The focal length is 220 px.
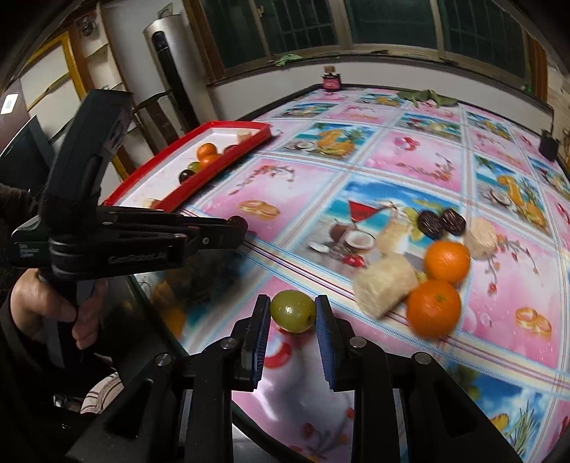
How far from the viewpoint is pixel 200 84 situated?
1.499 meters

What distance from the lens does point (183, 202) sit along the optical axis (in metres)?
0.285

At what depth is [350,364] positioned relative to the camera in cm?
7.1

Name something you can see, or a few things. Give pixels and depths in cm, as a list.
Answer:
- green grape [293, 311]: 11.2 cm

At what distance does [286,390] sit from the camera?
4.40 inches

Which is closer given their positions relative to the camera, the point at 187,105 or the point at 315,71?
the point at 315,71

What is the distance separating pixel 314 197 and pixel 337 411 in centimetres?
19.3

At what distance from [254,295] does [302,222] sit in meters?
0.081

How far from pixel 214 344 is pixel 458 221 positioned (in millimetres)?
198

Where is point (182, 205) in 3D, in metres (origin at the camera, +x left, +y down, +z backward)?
(0.151, -0.055, -0.278)

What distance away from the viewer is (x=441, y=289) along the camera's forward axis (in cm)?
10.3

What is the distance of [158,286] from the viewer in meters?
0.189

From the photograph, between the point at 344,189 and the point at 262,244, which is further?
the point at 344,189

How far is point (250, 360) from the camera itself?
71mm

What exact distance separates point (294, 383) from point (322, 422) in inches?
1.22

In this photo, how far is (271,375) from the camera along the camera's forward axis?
0.120 m

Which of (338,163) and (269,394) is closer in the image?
(269,394)

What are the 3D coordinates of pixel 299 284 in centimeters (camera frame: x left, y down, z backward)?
(-0.6, 2.9, -16.2)
